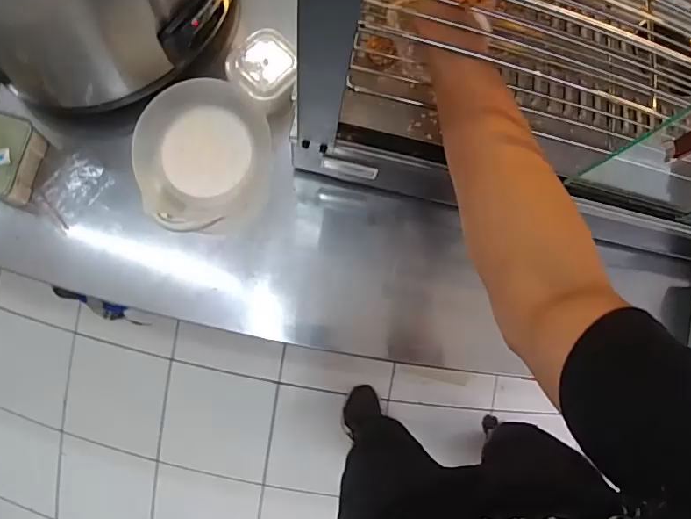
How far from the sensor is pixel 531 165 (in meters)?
0.367

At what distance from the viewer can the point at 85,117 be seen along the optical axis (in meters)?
0.639

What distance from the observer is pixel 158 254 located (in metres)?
0.614

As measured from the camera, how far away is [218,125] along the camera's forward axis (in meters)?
0.588

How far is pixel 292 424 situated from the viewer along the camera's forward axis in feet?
4.692

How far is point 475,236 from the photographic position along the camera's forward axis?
391 mm

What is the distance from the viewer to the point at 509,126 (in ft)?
1.250

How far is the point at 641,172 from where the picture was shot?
77.4cm
